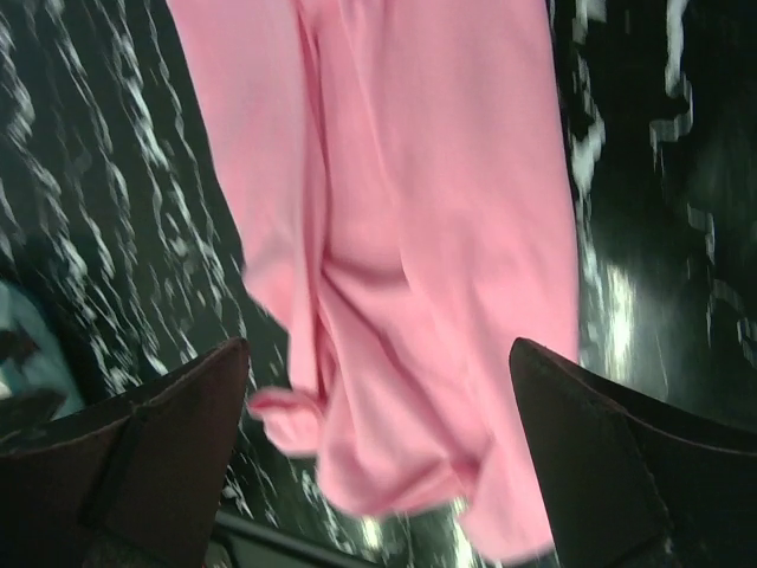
the pink cloth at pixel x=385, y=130 forward distance from tips along the approach axis ... 16.0 centimeters.
side offset from the gripper to the pink cloth ... 0.3 centimeters right.
